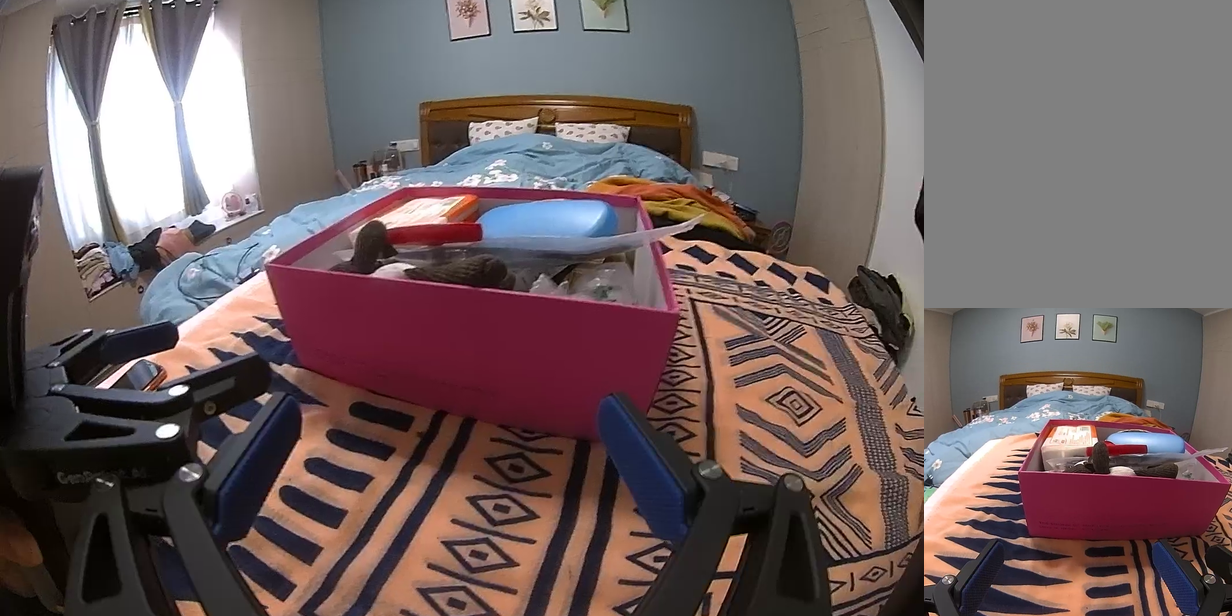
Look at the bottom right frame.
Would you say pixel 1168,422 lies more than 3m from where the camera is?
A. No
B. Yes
A
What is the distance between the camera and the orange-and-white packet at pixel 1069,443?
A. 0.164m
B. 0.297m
B
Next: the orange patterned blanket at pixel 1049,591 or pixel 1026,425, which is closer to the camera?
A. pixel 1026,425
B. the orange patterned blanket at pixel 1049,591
B
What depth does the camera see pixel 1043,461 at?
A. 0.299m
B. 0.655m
A
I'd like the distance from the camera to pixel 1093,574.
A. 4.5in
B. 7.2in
B
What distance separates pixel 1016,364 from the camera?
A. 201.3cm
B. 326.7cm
A
